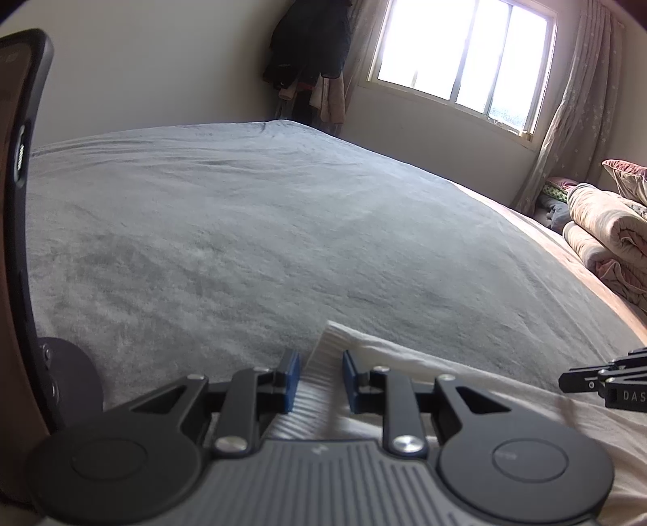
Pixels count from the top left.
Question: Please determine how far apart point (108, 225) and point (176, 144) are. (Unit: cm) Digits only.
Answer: 46.3

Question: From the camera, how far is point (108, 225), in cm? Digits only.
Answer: 24.4

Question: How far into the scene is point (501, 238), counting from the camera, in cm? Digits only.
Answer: 57.4

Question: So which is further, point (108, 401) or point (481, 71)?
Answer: point (481, 71)

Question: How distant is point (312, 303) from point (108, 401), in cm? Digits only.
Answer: 15.3

